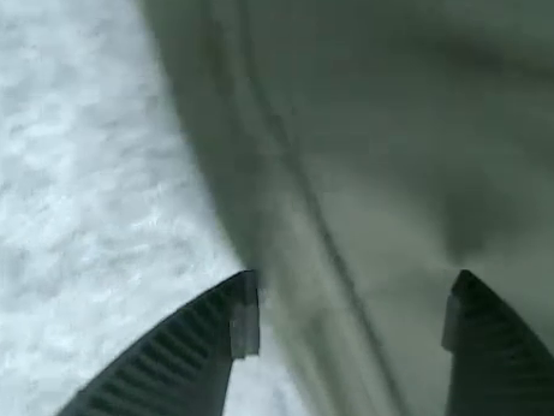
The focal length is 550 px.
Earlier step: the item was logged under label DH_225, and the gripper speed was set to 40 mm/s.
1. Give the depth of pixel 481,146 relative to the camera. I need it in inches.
5.2
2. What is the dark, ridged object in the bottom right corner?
It is one of the gripper's fingers.
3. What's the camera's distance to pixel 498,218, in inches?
5.4
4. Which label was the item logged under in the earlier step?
The item was logged under label DH_225.
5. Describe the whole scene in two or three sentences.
A close, blurry view shows greyish-green fabric with a seam or fold line running down near its edge. It lies next to a pale, mottled surface on the left. Two dark, ridged gripper fingers reach in from the bottom corners.
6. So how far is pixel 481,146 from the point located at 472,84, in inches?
0.6
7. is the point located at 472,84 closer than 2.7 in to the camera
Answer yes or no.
no
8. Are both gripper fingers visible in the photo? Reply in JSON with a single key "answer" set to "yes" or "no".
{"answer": "yes"}
